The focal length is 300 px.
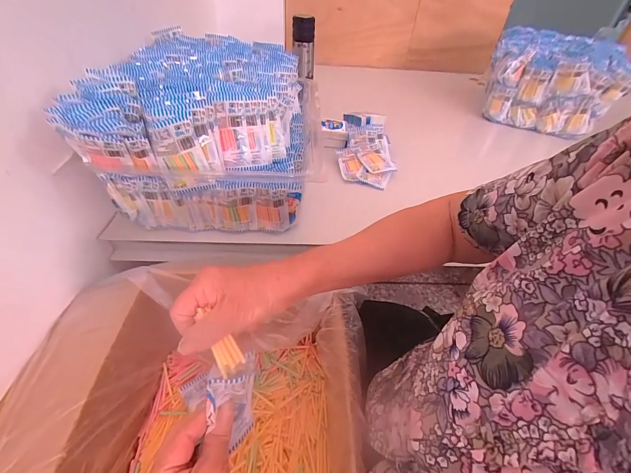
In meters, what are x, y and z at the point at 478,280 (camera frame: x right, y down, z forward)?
(0.158, 0.043, 0.294)

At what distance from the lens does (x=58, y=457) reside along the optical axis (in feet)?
0.849

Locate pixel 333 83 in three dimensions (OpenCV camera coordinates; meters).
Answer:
(0.087, -0.730, 1.444)

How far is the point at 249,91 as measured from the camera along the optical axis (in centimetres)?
45.2

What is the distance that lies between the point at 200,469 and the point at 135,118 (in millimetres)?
379

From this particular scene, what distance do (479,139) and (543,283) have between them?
107.3cm

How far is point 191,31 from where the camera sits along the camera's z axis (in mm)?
1180

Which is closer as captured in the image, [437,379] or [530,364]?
[530,364]

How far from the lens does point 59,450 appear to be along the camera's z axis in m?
0.261

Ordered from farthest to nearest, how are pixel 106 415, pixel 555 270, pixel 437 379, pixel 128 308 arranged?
pixel 128 308 > pixel 106 415 > pixel 437 379 > pixel 555 270

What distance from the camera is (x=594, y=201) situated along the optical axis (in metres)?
0.202

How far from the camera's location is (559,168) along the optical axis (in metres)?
0.241

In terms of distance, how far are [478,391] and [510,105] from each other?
94.3 centimetres

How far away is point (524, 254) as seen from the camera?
248 mm

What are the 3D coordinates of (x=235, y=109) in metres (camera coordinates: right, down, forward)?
(-0.113, -0.179, 0.428)

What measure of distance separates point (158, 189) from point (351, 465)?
0.411 meters

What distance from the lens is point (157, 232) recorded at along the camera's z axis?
19.24 inches

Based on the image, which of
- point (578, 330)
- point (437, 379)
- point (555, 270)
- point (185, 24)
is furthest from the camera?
point (185, 24)

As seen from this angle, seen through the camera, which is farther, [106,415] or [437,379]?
[106,415]

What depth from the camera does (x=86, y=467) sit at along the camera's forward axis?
28.7cm

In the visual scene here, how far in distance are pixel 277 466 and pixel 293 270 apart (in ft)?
0.983

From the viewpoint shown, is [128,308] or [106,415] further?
[128,308]

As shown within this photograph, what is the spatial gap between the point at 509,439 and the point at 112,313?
0.407 meters
